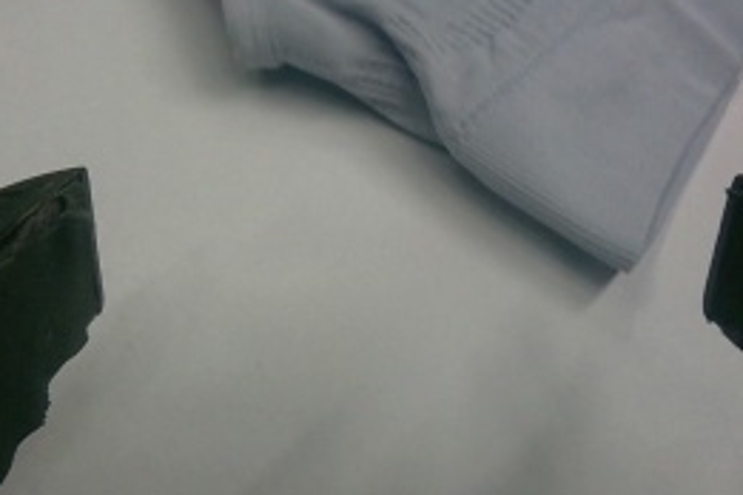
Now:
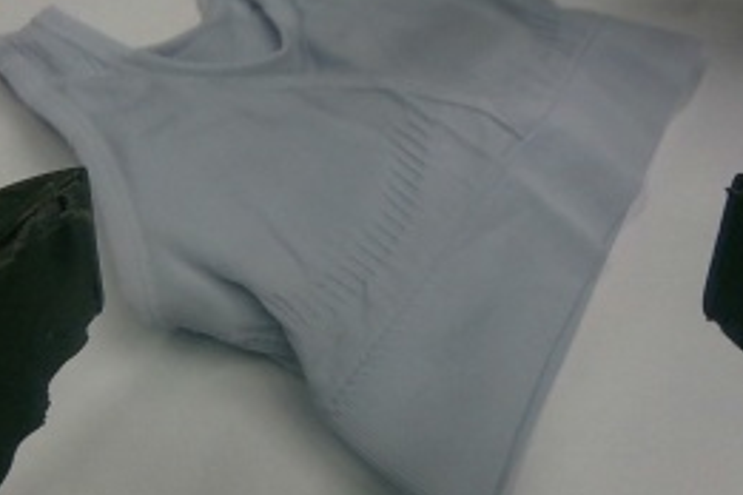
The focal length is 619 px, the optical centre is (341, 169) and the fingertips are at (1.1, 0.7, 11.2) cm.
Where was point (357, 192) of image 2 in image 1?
out of view
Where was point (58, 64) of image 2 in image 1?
out of view
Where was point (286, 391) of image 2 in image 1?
[392, 144]
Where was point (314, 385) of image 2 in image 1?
[440, 108]
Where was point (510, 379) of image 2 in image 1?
[650, 152]
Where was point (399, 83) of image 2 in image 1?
out of view
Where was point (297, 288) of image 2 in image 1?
[420, 24]
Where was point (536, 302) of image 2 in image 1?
[673, 94]
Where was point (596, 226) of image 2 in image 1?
[732, 43]
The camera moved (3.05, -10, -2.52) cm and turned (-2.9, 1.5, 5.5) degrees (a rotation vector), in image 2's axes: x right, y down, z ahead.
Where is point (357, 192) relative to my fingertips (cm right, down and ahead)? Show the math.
Match in image 1: out of view, so can't triangulate
Estimated depth ≈ 24.9 cm
Right of the camera = (x − centre x) × depth / focal length = (357 − 341) × 24.9 / 619 = 0.6 cm
Down from the camera = (y − centre y) × depth / focal length = (192 − 169) × 24.9 / 619 = 0.9 cm
From the fingertips = (right, down, depth) − fingertips = (0.6, 0.9, 24.9) − (1.1, 0.7, 11.2) = (-0.5, 0.2, 13.7) cm
Between the fingers? no
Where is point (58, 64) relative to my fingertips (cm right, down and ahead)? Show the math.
Match in image 1: out of view, so can't triangulate
Estimated depth ≈ 30.2 cm
Right of the camera = (x − centre x) × depth / focal length = (58 − 341) × 30.2 / 619 = -13.8 cm
Down from the camera = (y − centre y) × depth / focal length = (64 − 169) × 30.2 / 619 = -5.1 cm
From the fingertips = (right, down, depth) − fingertips = (-13.8, -5.1, 30.2) − (1.1, 0.7, 11.2) = (-14.9, -5.8, 19.0) cm
Between the fingers? no
